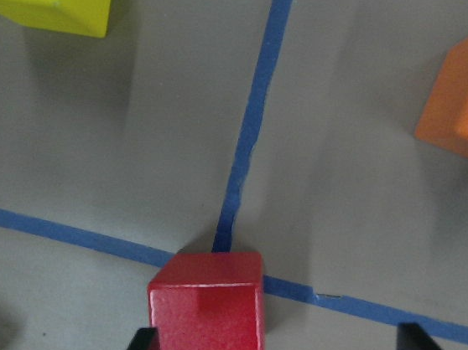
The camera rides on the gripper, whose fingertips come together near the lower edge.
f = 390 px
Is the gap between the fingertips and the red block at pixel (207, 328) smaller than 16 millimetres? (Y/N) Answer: N
